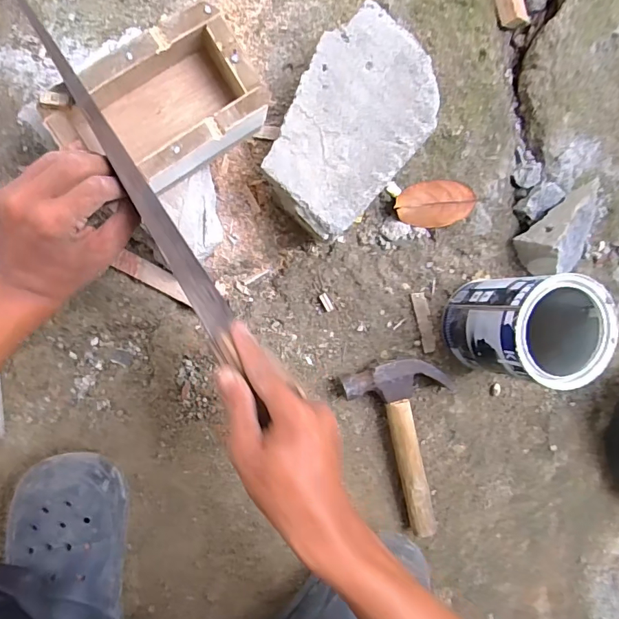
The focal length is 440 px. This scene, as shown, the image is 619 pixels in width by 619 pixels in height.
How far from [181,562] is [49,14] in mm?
619

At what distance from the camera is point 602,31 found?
0.597m

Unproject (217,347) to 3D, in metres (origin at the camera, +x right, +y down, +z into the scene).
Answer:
(-0.069, 0.029, 0.318)

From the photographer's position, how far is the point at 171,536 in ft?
1.588

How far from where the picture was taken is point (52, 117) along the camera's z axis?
33.1cm

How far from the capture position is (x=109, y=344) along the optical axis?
1.553ft

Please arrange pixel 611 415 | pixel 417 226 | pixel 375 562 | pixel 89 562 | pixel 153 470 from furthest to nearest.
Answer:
pixel 611 415, pixel 417 226, pixel 153 470, pixel 89 562, pixel 375 562

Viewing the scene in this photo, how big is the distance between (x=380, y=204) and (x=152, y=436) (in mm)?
383

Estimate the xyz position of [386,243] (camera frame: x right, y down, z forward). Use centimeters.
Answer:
(9.0, -7.9, 54.7)

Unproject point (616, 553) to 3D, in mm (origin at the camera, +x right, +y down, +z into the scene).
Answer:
(421, 340, 637)

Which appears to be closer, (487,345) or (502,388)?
(487,345)

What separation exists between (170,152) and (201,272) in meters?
0.102

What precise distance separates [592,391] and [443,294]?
24.5cm

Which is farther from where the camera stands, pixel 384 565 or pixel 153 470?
pixel 153 470

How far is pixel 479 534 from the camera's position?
1.900 feet

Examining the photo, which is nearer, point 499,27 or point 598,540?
point 499,27

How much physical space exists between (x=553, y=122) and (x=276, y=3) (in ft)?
1.185

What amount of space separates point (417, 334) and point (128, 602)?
0.459 m

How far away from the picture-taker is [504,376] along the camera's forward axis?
0.580 meters

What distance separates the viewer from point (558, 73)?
58.6 centimetres

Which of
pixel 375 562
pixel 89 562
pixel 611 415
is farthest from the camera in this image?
pixel 611 415

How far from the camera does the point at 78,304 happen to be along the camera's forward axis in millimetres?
453

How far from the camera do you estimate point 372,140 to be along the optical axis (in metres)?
0.448
